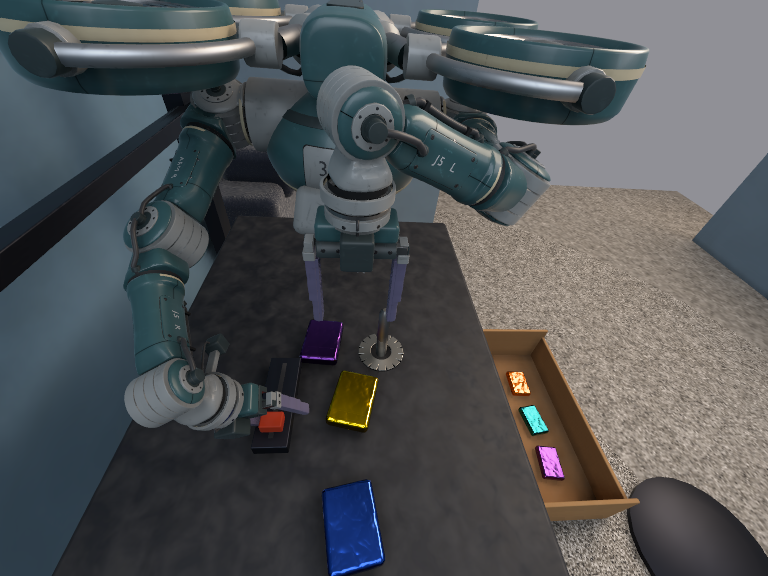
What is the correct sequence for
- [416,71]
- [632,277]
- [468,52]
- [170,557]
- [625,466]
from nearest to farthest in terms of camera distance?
[468,52], [416,71], [170,557], [625,466], [632,277]

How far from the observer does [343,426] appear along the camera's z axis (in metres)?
0.589

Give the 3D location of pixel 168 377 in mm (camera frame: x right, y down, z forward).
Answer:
(-222, 92, 334)

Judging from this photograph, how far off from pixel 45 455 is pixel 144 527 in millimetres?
584

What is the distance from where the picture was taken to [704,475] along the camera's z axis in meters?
1.290

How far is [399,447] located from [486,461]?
15.6cm

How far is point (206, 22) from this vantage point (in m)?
0.346

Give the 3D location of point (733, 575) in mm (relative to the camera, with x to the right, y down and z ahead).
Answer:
(1102, 906, 1024)

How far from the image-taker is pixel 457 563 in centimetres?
47.2

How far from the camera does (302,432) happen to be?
1.936ft

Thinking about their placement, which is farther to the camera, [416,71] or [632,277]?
[632,277]

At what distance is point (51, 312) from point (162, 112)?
864mm

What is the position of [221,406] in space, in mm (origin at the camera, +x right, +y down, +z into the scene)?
(-198, 144, 396)

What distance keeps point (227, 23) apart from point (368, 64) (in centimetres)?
16.8

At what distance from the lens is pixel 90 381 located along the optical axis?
93.2cm

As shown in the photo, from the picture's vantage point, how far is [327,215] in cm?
30.1

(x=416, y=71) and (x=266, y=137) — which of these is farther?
(x=266, y=137)

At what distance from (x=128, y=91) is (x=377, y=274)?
2.168ft

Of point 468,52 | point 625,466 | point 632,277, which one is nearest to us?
point 468,52

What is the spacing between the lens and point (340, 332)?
0.733 m

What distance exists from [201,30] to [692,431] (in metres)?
2.086

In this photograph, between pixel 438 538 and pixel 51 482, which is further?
pixel 51 482

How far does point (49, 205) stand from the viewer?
1.621ft
